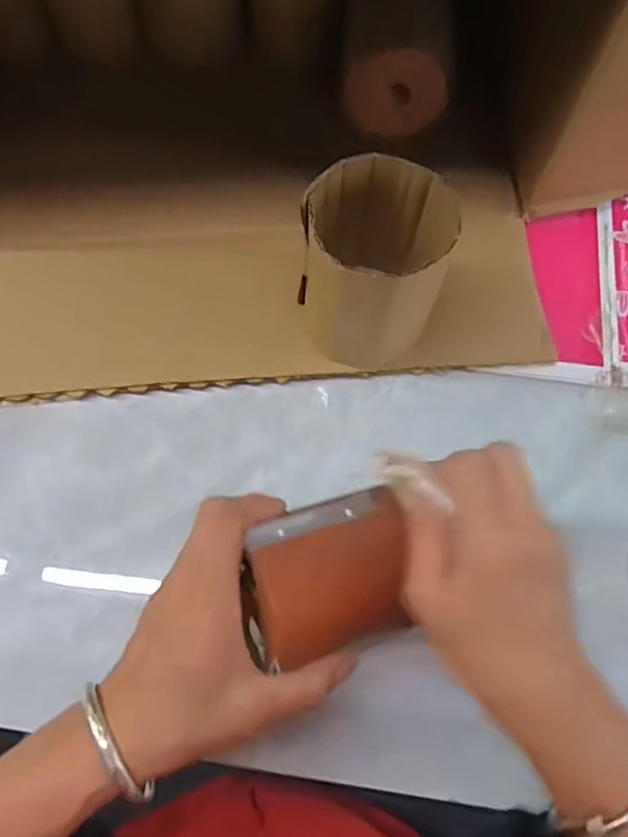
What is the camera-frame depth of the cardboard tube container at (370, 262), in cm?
38.1
